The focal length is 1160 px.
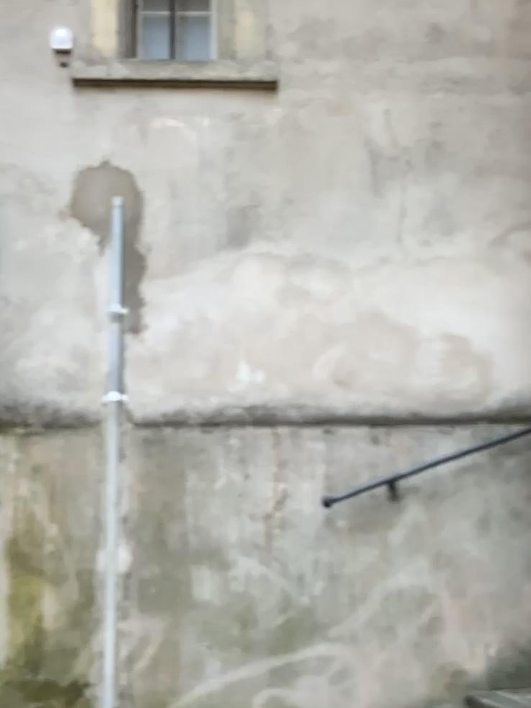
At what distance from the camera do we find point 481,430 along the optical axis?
4926 mm

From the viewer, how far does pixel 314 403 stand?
4.95 metres

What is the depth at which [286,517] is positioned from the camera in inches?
189

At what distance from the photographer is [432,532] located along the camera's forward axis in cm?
479

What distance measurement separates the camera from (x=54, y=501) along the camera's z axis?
4.80 m

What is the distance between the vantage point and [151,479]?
4.83 m

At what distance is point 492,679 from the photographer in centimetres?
455

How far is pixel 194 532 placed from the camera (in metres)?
4.77
